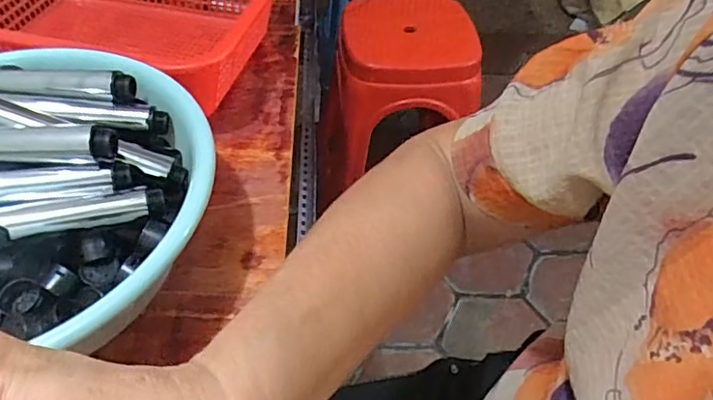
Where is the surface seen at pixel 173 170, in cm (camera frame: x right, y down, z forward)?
(-13.8, -2.2, 40.9)

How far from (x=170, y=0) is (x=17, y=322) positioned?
0.486 m

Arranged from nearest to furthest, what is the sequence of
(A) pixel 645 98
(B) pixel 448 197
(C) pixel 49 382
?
(C) pixel 49 382, (A) pixel 645 98, (B) pixel 448 197

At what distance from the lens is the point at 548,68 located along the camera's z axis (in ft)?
0.966

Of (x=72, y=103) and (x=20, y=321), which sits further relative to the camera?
(x=72, y=103)

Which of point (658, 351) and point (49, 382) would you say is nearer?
point (49, 382)

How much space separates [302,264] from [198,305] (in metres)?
0.206

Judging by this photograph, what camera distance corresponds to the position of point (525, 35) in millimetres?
1782

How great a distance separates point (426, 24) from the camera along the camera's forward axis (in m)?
1.096

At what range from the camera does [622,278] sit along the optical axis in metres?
0.275

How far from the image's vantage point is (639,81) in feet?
0.811

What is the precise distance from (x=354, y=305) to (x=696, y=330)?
0.139 meters

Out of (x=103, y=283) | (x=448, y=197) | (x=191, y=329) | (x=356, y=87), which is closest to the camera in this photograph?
(x=448, y=197)

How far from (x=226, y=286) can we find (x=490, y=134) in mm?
241

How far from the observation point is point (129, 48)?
654 millimetres

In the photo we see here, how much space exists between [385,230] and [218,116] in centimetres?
34.4

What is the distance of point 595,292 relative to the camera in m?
0.289

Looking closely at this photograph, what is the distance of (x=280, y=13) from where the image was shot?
2.279 ft

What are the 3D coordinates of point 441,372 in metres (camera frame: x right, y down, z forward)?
(0.081, 0.168, 0.563)

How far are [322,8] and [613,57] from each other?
138.1cm

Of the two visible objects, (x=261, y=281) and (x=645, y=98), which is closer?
(x=645, y=98)

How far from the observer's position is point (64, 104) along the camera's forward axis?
41.6cm

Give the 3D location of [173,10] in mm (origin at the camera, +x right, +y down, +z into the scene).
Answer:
(-231, -239, 679)
